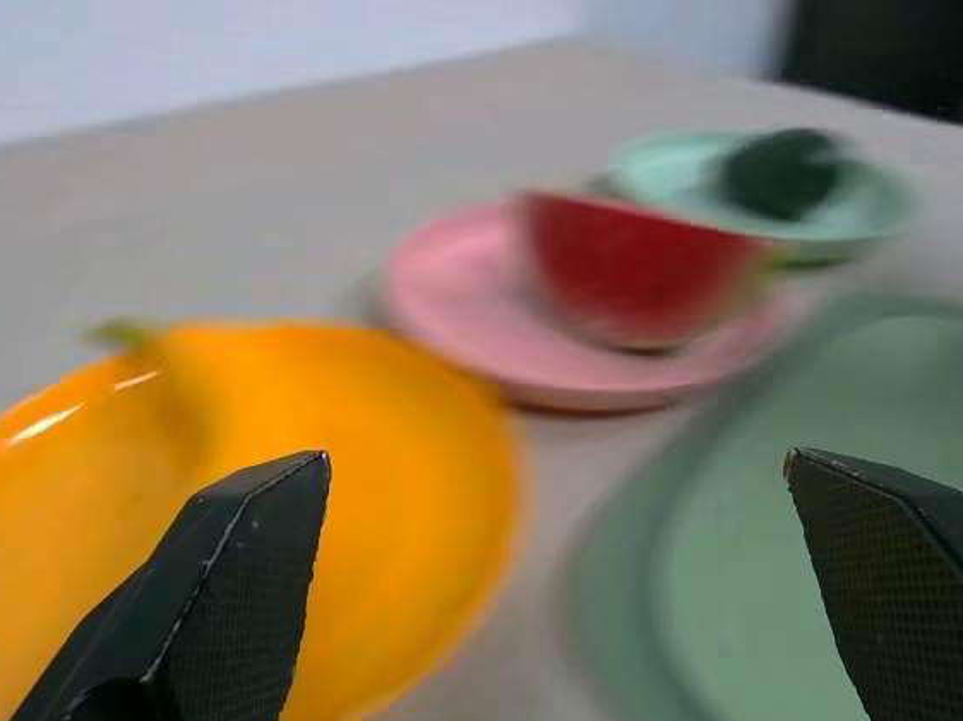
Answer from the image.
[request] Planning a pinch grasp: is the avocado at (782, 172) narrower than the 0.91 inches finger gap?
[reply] no
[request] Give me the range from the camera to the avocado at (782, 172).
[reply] 42.8 centimeters
